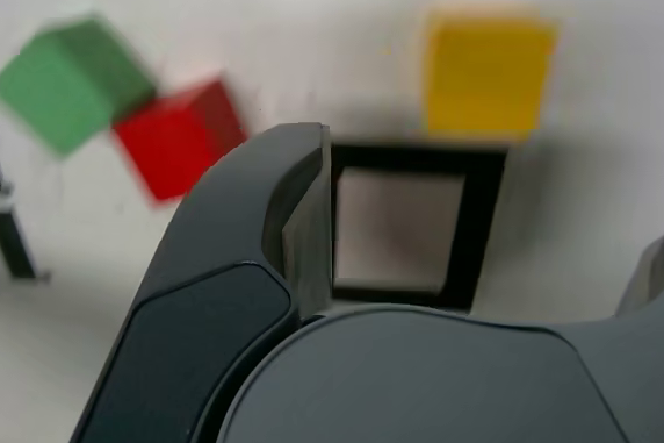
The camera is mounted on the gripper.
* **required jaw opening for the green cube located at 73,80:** 5.2 centimeters
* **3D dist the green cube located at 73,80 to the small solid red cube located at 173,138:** 4.5 centimeters
